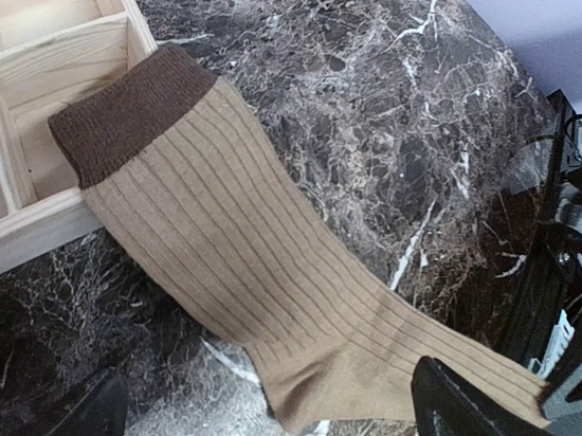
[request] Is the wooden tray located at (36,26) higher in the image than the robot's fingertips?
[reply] yes
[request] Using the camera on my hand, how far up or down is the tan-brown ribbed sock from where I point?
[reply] 0.034 meters up
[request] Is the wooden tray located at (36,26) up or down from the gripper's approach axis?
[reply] up
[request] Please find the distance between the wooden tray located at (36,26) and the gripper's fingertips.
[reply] 0.233 meters
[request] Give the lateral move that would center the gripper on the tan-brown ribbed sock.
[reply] 0.031 meters to the left
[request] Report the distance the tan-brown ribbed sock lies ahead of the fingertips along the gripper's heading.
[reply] 0.065 meters
